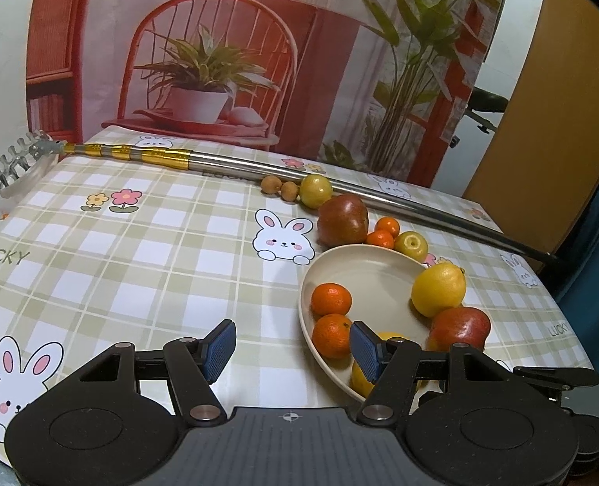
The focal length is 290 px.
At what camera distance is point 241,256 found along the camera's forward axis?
301mm

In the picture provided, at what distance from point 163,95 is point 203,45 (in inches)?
6.22

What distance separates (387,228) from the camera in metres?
0.38

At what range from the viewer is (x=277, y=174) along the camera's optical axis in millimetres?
424

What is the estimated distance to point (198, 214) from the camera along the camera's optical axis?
13.24 inches

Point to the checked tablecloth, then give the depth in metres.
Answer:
(140,258), 0.259 metres

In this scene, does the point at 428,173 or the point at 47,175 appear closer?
the point at 47,175

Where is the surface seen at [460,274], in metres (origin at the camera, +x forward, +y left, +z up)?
(0.267, -0.165, -0.030)

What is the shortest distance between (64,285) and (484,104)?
4.008ft

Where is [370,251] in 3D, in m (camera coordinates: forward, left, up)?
(0.327, -0.081, -0.010)

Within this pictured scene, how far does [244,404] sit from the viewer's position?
0.18 metres

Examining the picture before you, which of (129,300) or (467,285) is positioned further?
(467,285)

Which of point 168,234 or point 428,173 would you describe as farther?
point 428,173

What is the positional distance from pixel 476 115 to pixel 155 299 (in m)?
1.17

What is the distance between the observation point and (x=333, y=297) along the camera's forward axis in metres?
0.24

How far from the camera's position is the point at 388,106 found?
0.70 meters

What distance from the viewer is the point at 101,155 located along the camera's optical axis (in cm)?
38.1

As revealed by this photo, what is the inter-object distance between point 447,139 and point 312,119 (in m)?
0.43
